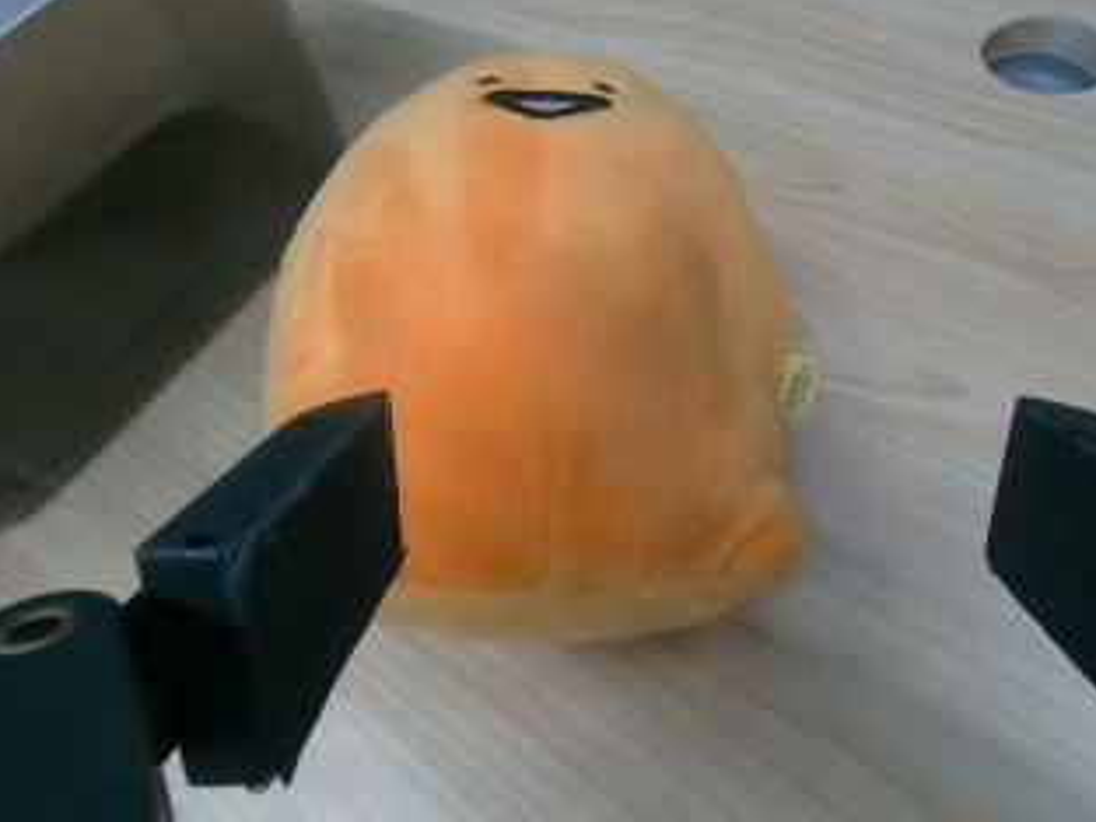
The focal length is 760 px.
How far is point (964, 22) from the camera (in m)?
0.318
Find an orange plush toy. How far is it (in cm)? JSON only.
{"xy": [530, 278], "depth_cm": 13.7}
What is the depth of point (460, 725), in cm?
19.9
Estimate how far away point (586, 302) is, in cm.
13.9
